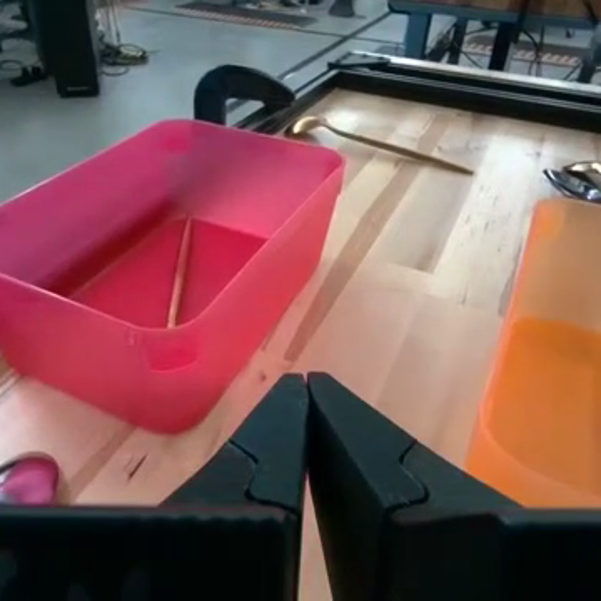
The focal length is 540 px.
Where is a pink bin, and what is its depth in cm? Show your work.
Position in the image: (62, 257)
Opposite edges: (8, 360), (339, 189)
Span in the image = √((339 − 8)² + (360 − 189)²) = 373 px
Real span ≈ 18.8 cm
Distance = focal length × real span / span in the image = 540 × 18.8 / 373 = 27.2 cm
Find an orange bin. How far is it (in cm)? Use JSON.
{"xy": [585, 441], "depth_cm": 23.5}
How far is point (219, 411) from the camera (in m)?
0.244
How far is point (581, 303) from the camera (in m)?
0.289
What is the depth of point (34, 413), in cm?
23.9
